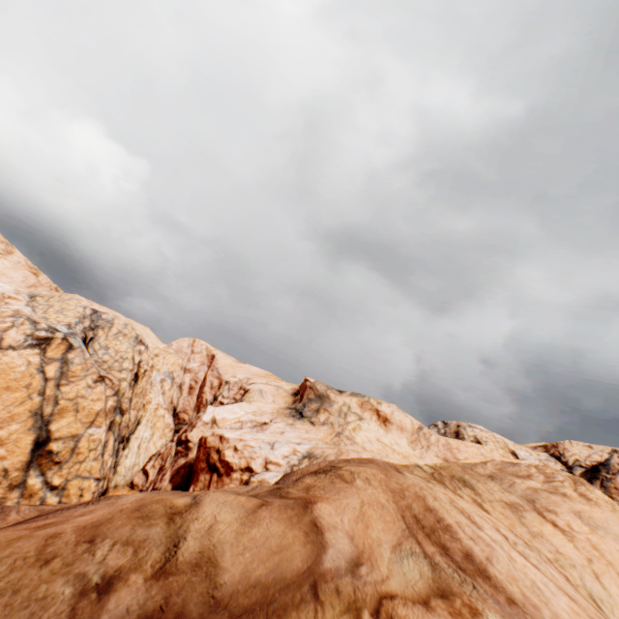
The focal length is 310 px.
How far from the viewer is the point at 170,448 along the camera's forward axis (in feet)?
104

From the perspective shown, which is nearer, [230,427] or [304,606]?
[304,606]

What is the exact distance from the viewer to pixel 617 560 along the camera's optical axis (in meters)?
6.37

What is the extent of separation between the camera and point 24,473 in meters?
22.8

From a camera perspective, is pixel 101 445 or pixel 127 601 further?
pixel 101 445

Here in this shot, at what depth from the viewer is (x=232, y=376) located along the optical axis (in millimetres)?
42500

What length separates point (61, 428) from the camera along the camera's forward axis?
24656mm

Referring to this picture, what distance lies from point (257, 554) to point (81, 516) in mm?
2883

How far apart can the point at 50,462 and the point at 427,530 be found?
3004cm

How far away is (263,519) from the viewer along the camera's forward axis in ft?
14.3

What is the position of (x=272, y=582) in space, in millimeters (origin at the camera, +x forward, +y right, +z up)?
(3559, -428, -3142)

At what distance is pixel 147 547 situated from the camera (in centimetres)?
369

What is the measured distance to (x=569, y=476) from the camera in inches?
382

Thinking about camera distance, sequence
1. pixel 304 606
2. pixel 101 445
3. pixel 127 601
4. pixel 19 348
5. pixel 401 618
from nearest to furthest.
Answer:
pixel 127 601
pixel 304 606
pixel 401 618
pixel 19 348
pixel 101 445

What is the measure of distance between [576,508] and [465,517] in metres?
3.96

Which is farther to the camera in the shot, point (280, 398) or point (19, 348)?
point (280, 398)

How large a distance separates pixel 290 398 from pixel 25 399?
25773mm

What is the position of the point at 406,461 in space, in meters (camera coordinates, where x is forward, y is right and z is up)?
(28.69, 9.01, -14.12)

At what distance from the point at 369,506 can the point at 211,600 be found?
3074 millimetres

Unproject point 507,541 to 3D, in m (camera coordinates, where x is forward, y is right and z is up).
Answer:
(6.05, 3.87, -4.53)

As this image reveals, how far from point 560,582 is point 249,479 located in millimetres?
20985

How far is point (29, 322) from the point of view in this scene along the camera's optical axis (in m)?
24.2

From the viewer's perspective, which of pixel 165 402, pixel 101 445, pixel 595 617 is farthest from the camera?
pixel 165 402
